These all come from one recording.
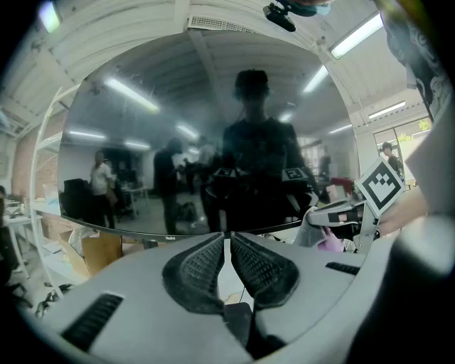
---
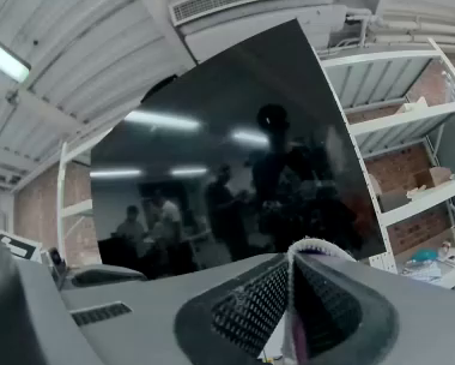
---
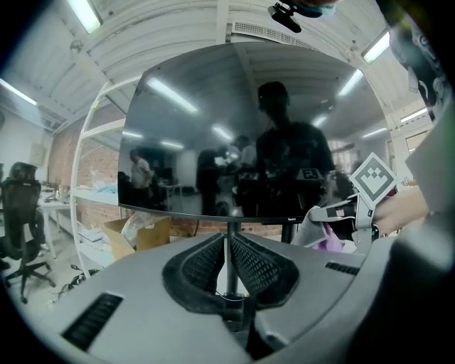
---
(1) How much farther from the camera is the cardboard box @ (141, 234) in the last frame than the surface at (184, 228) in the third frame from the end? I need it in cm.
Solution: 23.1
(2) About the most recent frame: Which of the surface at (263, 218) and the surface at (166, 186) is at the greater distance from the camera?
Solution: surface at (166, 186)
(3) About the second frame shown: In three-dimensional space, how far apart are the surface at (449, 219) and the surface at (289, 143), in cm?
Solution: 166.1
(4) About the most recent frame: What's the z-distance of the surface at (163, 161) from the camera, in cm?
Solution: 31.4
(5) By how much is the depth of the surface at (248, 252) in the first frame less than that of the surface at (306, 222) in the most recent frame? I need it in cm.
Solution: 14.5
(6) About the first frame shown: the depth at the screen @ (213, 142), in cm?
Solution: 21.2
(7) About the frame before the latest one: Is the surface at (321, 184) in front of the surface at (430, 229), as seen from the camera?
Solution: yes
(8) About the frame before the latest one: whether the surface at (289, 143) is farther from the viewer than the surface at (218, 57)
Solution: no
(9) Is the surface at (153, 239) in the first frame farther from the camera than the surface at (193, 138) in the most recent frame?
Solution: no
